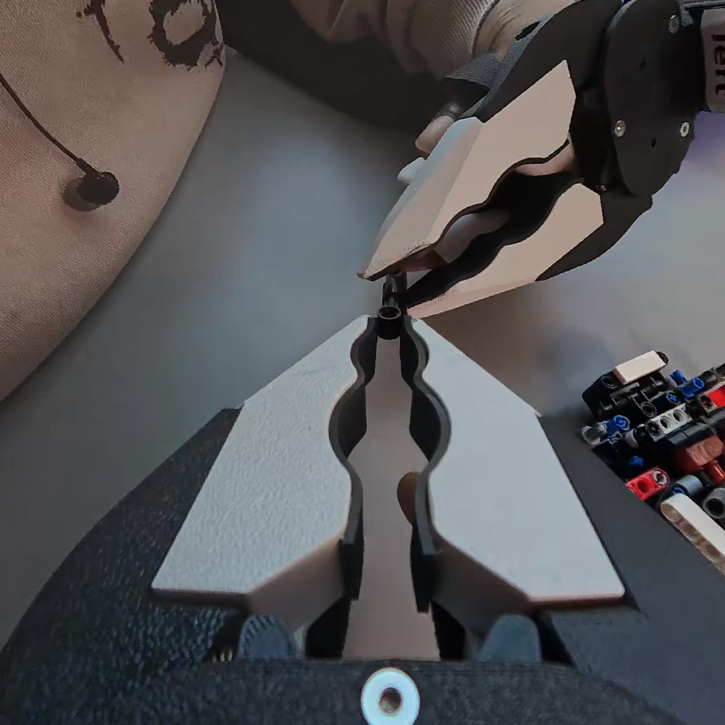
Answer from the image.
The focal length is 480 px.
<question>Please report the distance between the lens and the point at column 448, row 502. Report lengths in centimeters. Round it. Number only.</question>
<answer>8</answer>
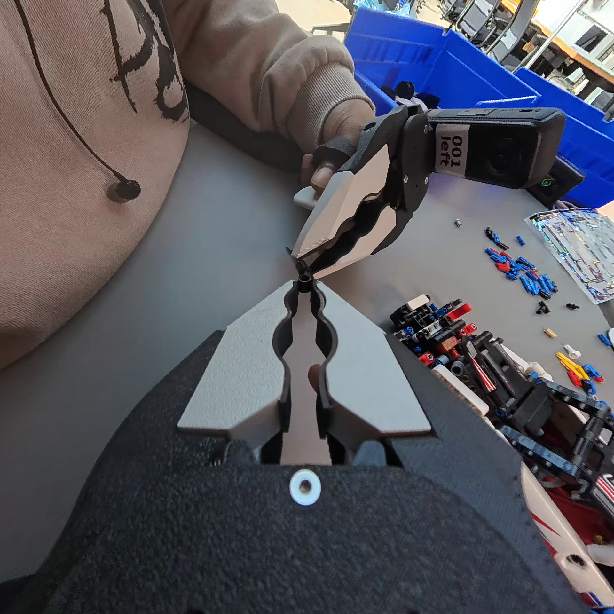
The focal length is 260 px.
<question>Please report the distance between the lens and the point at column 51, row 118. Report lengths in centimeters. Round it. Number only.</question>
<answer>13</answer>
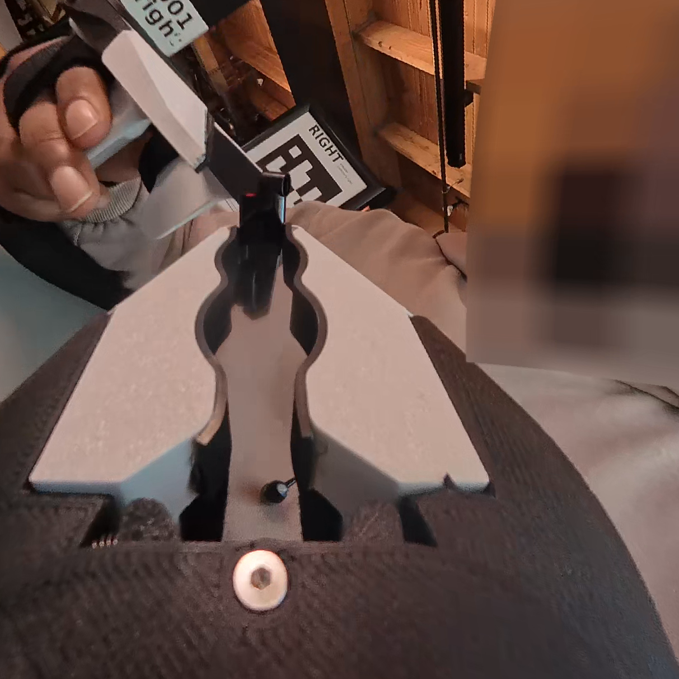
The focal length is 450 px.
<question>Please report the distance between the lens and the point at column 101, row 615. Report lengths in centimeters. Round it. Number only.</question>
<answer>5</answer>
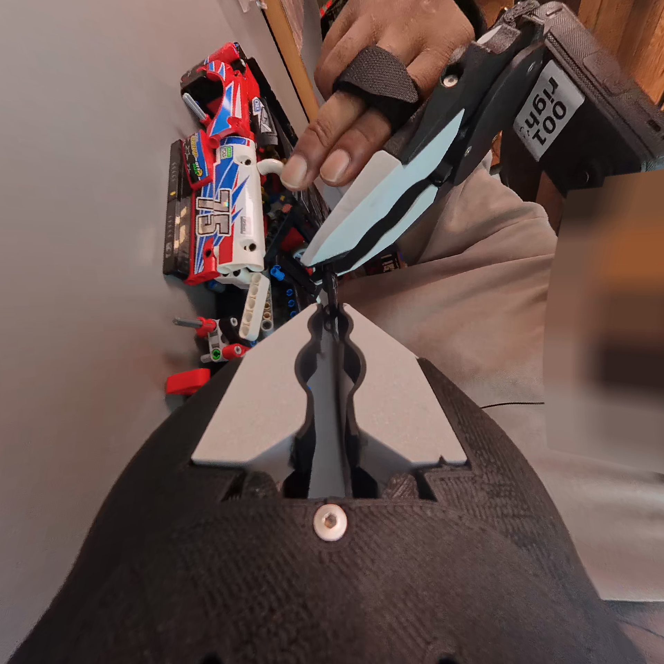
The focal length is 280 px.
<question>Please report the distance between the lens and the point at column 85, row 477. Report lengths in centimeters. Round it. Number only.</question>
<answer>10</answer>
